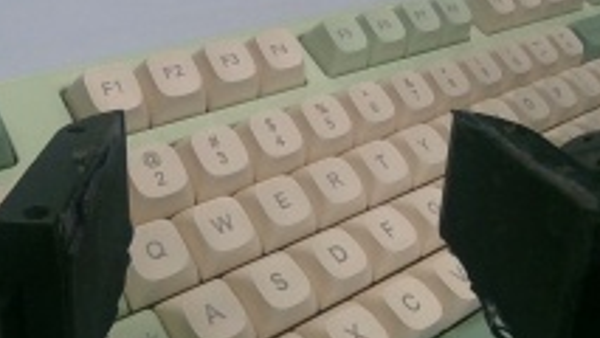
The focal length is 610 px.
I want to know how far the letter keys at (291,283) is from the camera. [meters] It's about 0.145 meters away.
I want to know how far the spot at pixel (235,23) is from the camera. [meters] It's about 0.254 meters away.
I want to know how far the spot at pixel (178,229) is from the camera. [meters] It's about 0.146 meters away.
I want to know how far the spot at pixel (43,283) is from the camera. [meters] It's about 0.067 meters away.
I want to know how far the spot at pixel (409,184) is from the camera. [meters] It's about 0.185 meters away.
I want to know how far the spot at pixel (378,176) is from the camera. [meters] It's about 0.177 meters away.
